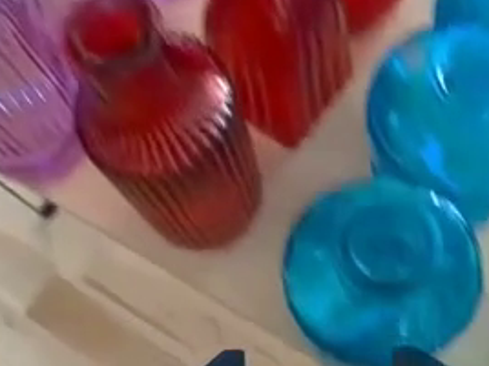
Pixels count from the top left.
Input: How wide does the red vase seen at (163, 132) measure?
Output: Approximately 5 centimeters.
